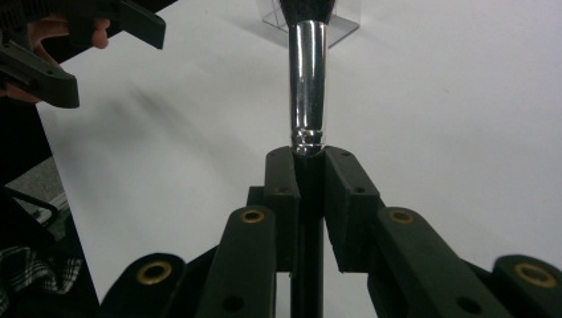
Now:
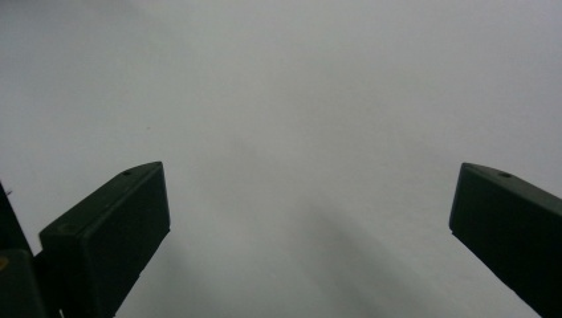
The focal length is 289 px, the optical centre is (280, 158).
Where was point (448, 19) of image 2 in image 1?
[481, 127]
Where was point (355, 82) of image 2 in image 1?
[397, 196]
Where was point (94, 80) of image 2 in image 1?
[169, 197]
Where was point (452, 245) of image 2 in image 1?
out of view
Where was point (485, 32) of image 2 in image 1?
[521, 140]
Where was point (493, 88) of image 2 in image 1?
[538, 199]
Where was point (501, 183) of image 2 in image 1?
on the gripper
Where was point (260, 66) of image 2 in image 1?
hidden
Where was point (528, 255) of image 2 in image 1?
on the gripper
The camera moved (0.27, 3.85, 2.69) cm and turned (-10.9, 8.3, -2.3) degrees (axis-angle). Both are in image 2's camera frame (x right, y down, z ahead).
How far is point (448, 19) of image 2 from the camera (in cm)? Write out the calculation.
In image 1: (481, 127)
Lens distortion: small
With the camera's turn undone = (481, 127) rotated by (10.9, -8.3, 2.3) degrees = (432, 82)
Parallax in y = 82 - 19 = 63 px
Pixels from centre = 82 - 158 = -76 px
Depth = (focal length * move down - pixels from centre * move ahead) / parallax = (289 * 3.85 - (-76) * 2.69) / 63 = (1112.65 - (-204.44)) / 63 = 1317.09 / 63 = 20.9 cm
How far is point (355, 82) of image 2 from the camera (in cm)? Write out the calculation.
In image 1: (397, 196)
Lens distortion: small
With the camera's turn undone = (397, 196) rotated by (10.9, -8.3, 2.3) degrees = (349, 144)
Parallax in y = 144 - 82 = 62 px
Pixels from centre = 144 - 158 = -14 px
Depth = (focal length * move down - pixels from centre * move ahead) / parallax = (289 * 3.85 - (-14) * 2.69) / 62 = (1112.65 - (-37.66)) / 62 = 1150.31 / 62 = 18.6 cm
